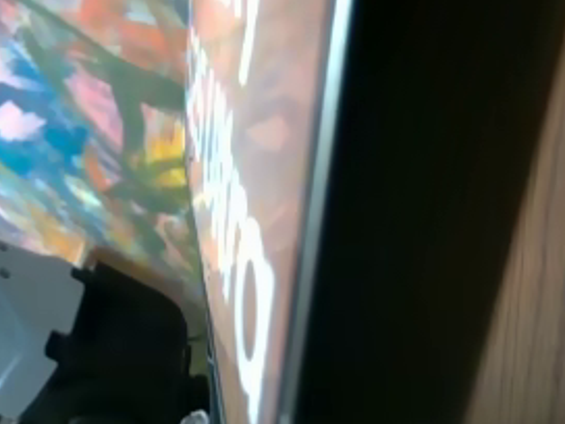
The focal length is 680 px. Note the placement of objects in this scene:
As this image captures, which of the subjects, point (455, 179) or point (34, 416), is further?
point (34, 416)

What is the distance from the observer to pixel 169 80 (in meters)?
1.032

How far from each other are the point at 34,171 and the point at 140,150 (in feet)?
0.978

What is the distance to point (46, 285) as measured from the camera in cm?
29.8

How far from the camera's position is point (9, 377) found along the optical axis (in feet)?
0.930

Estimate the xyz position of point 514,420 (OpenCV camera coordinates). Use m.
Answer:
(0.095, 0.087, 0.287)

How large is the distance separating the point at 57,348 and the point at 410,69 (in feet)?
0.916

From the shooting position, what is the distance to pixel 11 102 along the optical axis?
1178 millimetres

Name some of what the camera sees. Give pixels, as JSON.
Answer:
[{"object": "screen", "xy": [252, 94]}]

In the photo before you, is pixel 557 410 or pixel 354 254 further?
pixel 557 410

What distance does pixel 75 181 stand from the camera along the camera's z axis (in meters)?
1.344

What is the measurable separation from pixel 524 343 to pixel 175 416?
16.1cm

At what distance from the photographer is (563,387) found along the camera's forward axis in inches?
10.80

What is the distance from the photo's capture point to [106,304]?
312mm

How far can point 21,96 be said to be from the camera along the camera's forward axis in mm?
1154

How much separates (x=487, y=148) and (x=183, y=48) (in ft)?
3.173

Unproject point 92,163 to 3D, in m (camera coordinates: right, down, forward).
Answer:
(-0.367, -0.094, 1.271)
